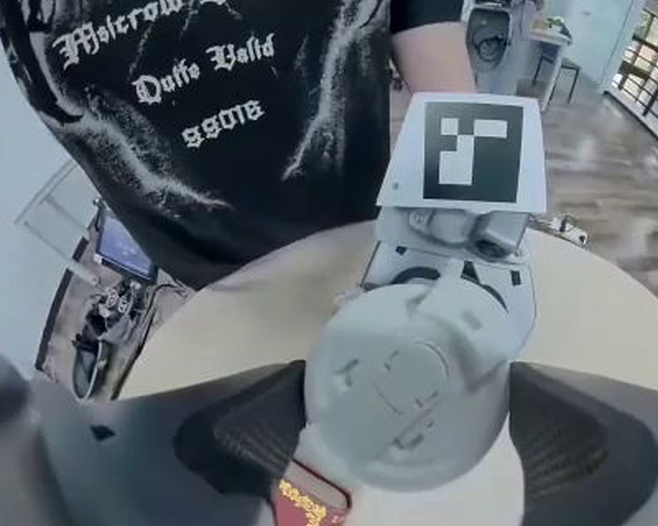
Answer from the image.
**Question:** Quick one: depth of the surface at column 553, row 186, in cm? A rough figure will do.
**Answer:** 115 centimeters

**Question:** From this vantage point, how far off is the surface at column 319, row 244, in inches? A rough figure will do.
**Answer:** 15 inches

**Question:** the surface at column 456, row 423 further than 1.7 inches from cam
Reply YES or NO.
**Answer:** YES

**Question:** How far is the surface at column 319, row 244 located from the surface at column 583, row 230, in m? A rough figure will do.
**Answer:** 1.59 meters

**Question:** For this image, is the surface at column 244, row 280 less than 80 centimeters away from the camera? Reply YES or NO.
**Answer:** YES

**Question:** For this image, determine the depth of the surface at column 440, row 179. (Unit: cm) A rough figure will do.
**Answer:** 12 centimeters

